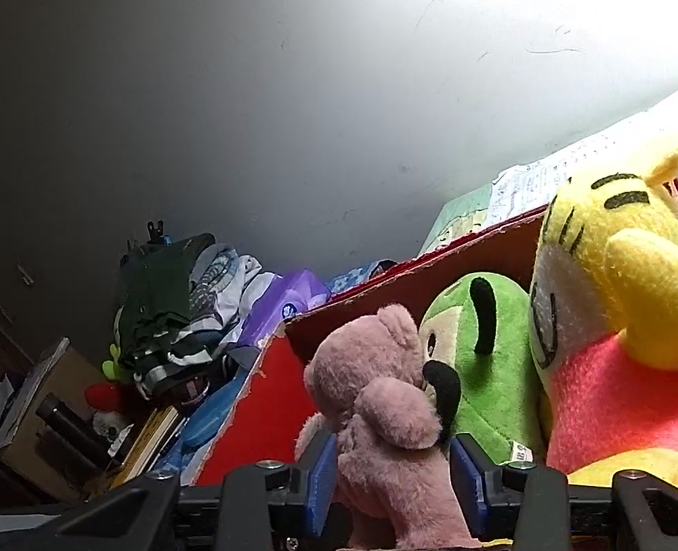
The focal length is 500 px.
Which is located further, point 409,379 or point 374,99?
point 374,99

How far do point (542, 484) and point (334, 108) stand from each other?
713 mm

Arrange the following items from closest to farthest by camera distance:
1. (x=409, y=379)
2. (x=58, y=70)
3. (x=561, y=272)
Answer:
1. (x=561, y=272)
2. (x=409, y=379)
3. (x=58, y=70)

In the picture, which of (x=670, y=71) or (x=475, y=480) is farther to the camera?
(x=670, y=71)

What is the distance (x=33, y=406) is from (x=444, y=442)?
1.22 meters

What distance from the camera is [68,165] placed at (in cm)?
108.3

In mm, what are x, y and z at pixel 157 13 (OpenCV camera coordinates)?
(-314, -441, 730)

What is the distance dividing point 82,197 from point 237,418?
3.387 ft

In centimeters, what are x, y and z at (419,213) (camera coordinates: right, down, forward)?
(12.7, -9.9, 79.3)

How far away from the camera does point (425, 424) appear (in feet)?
0.70

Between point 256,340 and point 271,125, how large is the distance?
0.35 m

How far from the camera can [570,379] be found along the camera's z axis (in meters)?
0.17

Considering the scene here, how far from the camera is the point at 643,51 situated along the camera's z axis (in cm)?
48.7

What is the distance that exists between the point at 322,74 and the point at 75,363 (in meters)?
0.98

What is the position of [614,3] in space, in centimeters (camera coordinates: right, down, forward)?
(31.2, -33.3, 46.9)

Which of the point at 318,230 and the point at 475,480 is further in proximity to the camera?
the point at 318,230

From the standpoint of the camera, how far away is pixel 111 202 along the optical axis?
1.10 m

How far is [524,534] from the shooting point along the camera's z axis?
2.55 inches

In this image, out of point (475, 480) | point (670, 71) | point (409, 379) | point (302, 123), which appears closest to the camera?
point (475, 480)

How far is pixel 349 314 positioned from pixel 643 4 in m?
0.50

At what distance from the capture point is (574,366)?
0.560ft

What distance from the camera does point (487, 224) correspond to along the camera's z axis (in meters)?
0.56

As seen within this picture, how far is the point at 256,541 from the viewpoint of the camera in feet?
0.22
